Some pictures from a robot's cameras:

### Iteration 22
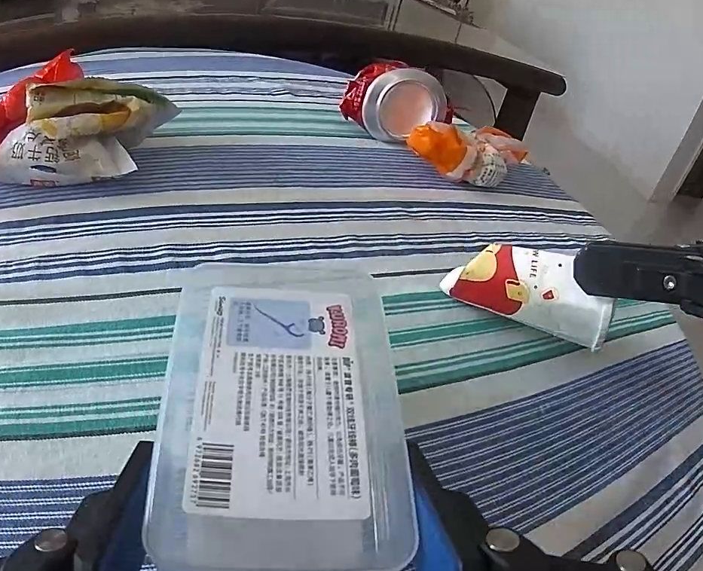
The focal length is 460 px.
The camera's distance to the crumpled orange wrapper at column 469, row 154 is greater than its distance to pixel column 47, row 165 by 9.7 centimeters.
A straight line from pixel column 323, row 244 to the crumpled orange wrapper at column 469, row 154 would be 13.2 centimeters long.
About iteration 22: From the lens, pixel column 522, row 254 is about 20.5 centimeters away.
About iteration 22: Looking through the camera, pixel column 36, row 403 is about 12.4 centimeters away.

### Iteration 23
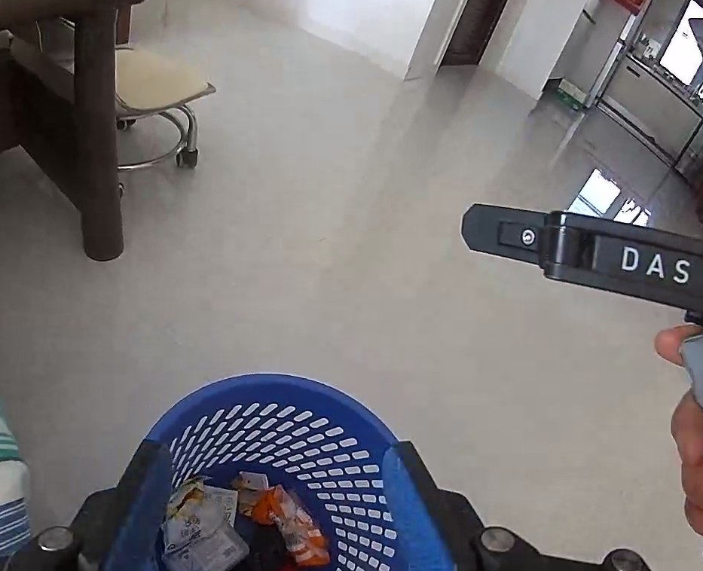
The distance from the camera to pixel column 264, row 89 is 143.8 centimeters.
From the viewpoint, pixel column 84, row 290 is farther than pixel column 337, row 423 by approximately 23.9 centimeters.

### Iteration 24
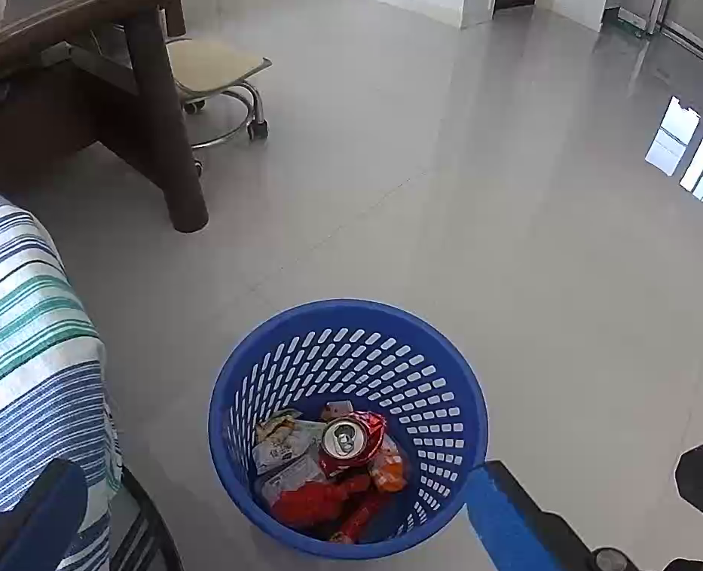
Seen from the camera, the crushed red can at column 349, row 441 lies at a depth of 52.4 centimeters.
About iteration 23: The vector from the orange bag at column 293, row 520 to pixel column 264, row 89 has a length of 135.3 centimeters.
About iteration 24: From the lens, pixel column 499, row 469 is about 10.0 centimeters away.
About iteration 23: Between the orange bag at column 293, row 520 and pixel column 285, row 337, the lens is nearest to the orange bag at column 293, row 520.
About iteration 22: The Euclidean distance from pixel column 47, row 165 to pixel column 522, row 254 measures 23.8 centimeters.
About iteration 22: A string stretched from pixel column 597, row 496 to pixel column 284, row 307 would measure 15.1 centimeters.
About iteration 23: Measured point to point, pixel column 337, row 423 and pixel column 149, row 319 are 41.1 centimeters apart.
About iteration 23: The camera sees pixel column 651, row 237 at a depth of 10.9 centimeters.
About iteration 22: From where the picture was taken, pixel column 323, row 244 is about 22.5 centimeters away.
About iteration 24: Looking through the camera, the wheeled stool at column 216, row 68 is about 87.9 centimeters away.
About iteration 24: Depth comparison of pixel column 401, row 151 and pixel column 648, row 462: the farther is pixel column 401, row 151.
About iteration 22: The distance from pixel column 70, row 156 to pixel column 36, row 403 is 13.9 centimeters.
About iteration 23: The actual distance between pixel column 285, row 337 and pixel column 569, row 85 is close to 357.8 centimeters.
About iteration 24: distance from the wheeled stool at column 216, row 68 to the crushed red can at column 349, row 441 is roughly 79.1 centimeters
